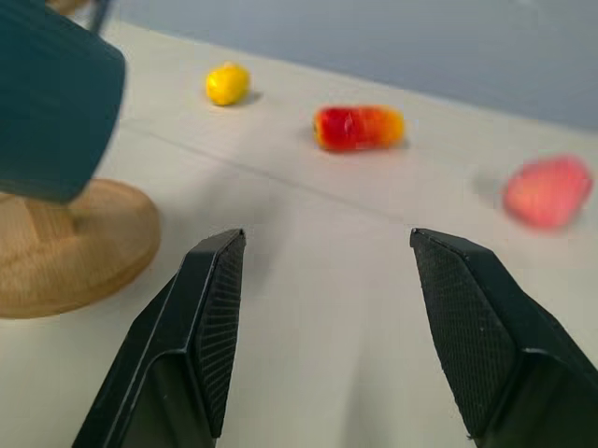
Out of the spot at pixel [438, 302] and the spot at pixel [13, 313], the one further from the camera is the spot at pixel [13, 313].
Out of the spot at pixel [508, 199] and the spot at pixel [148, 254], the one further from the camera is the spot at pixel [508, 199].
Out of the spot at pixel [305, 175] and the spot at pixel [491, 399], the one further from the camera is the spot at pixel [305, 175].
Measured from the camera, the spot at pixel [37, 313] is 214 mm away.
The estimated distance from the spot at pixel [508, 199] to the spot at pixel [37, 313] is 378 mm.
The spot at pixel [438, 302] lies at a distance from the spot at pixel [491, 399] of about 25 mm.
